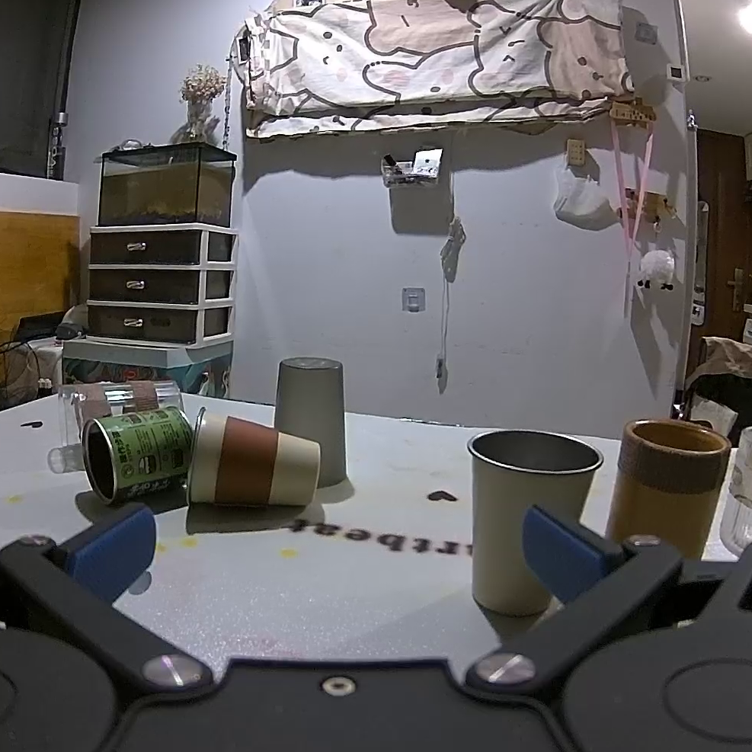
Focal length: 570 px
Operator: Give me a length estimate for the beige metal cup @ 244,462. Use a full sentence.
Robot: The true length of the beige metal cup @ 244,462, not its pixel size, is 10.3 cm.
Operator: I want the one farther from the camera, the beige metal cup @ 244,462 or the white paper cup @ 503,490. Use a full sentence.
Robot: Given the beige metal cup @ 244,462 and the white paper cup @ 503,490, the farther one from the lens is the beige metal cup.
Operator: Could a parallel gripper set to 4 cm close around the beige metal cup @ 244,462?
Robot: no
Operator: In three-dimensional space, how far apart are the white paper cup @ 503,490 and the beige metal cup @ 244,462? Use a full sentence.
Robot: The white paper cup @ 503,490 and the beige metal cup @ 244,462 are 21.8 cm apart.
